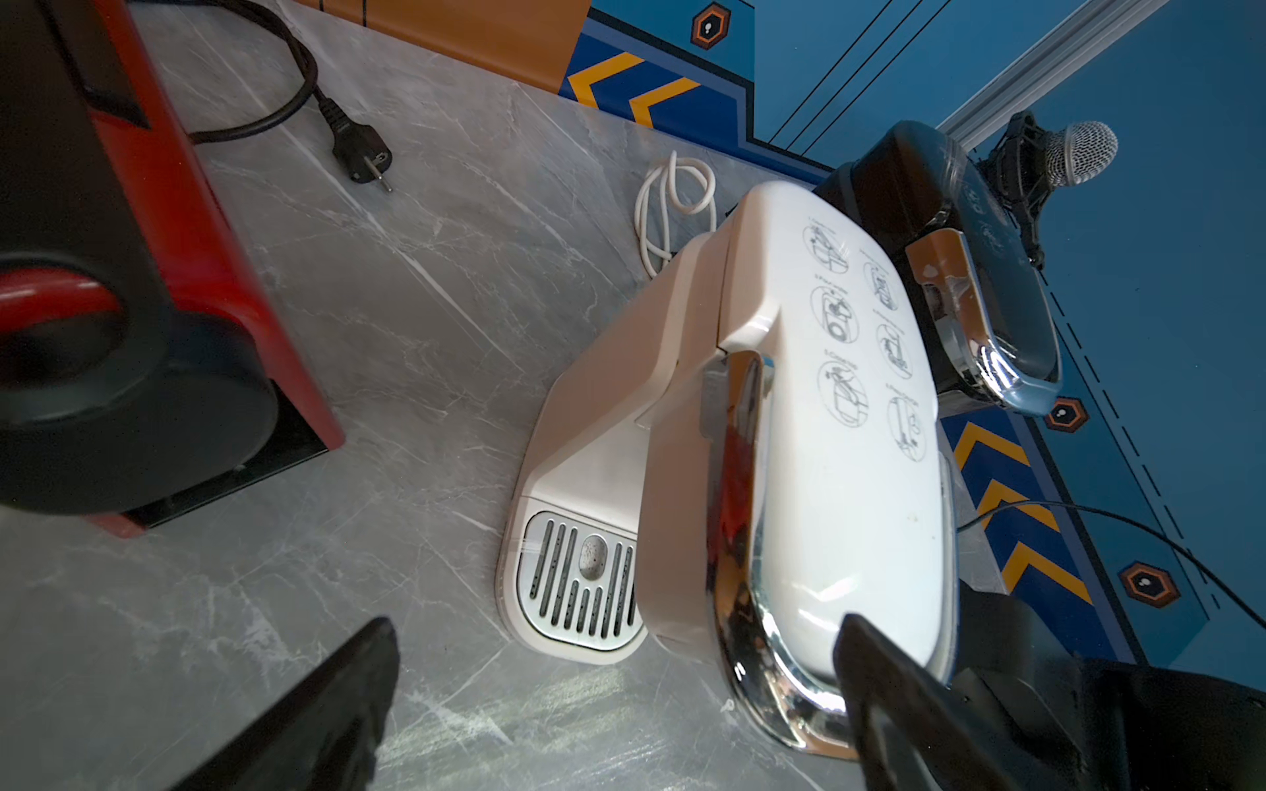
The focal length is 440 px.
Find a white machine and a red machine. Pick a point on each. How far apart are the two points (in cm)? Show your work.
White machine: at (732, 492), depth ≈ 12.7 cm
Red machine: at (160, 405), depth ≈ 11.5 cm
Gap across the image ≈ 15.3 cm
Depth gap = 12.7 - 11.5 = 1.2 cm
Total distance = √(gap across the image² + depth gap²) = √(15.3² + 1.2²) = 15.3 cm
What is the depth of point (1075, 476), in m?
0.576
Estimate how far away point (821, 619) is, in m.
0.119
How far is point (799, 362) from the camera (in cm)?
14.5
